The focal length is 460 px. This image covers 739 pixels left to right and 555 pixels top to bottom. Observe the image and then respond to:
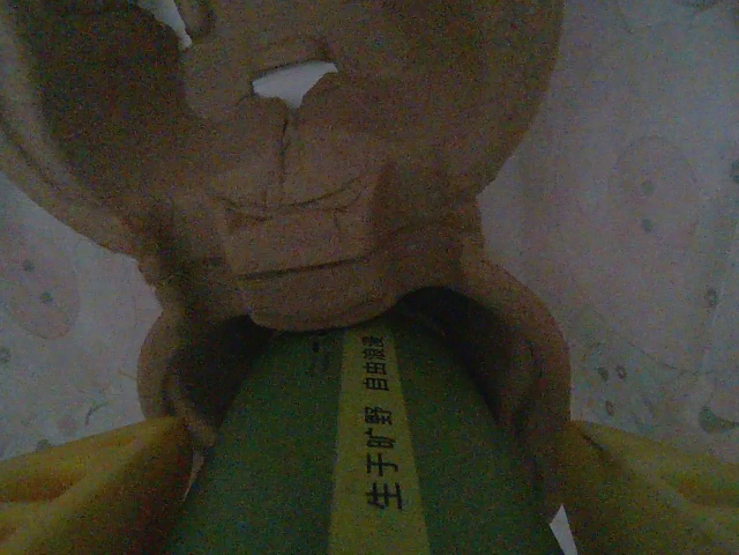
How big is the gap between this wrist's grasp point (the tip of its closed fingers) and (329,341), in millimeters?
22

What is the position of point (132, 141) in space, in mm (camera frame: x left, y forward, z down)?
(56, 107, -32)

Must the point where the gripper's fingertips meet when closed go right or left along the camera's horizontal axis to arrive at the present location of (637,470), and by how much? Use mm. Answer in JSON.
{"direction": "right", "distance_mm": 40}

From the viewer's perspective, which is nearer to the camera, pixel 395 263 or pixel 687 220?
pixel 395 263

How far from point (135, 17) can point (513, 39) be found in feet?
0.276

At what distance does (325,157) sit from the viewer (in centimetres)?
9.9

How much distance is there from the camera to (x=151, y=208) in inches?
4.05

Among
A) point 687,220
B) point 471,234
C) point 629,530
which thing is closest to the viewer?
point 629,530

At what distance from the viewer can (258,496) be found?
6.2cm

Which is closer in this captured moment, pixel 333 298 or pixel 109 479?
pixel 109 479

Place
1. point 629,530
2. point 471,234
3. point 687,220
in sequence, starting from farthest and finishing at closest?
point 687,220
point 471,234
point 629,530

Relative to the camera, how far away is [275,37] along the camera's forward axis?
0.363 feet

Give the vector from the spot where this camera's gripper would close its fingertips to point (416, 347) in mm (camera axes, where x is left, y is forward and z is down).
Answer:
(-9, 5, -18)

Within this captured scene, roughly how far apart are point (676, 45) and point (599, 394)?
0.109m

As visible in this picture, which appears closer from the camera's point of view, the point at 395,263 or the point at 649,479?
the point at 649,479

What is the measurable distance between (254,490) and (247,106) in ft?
0.308

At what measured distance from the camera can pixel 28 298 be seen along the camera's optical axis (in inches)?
5.96

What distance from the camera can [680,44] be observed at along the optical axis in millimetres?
107

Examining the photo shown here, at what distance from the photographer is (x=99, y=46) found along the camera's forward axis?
0.096 metres

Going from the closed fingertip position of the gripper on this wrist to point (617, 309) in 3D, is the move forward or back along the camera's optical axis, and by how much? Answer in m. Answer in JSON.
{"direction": "forward", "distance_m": 0.048}

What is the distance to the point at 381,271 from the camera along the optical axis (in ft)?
0.326

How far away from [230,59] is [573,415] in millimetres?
159

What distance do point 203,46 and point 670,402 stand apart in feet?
0.606

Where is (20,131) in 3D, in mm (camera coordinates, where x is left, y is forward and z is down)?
(68, 87, -28)

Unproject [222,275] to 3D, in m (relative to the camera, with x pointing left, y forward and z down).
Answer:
(0.034, 0.106, 0.000)

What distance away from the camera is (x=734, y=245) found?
0.426 ft

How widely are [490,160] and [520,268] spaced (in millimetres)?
58
